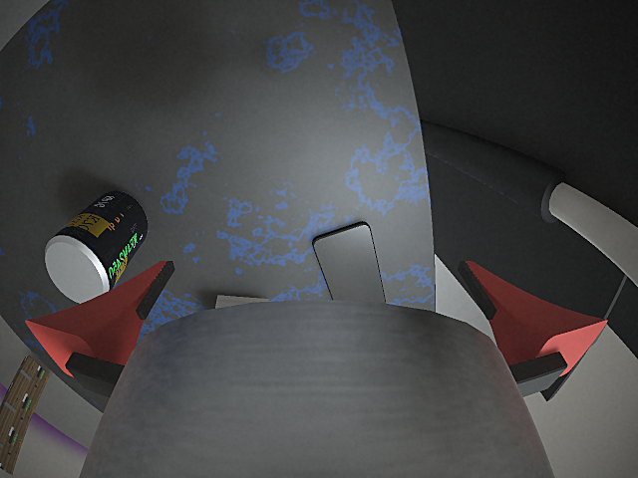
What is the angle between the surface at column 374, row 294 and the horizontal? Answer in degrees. 0 degrees
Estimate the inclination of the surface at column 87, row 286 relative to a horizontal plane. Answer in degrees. 0 degrees
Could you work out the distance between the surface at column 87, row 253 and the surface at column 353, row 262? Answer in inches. 11.0 inches
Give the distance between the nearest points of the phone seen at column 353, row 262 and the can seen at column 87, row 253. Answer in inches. 7.4 inches
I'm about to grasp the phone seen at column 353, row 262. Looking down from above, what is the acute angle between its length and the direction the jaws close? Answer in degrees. 73 degrees
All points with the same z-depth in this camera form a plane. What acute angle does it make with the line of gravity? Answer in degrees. 59 degrees
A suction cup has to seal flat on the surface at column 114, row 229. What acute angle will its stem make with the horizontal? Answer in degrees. 0 degrees
